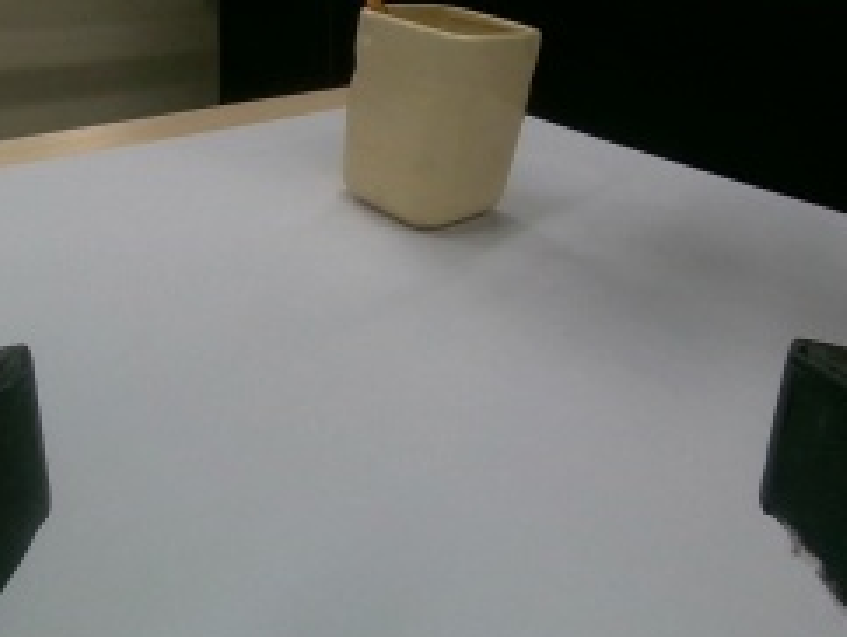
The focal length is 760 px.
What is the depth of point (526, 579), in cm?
22.7
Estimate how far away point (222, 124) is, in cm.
63.1
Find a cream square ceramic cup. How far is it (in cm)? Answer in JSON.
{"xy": [446, 57], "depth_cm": 38.4}
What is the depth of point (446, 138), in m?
0.405
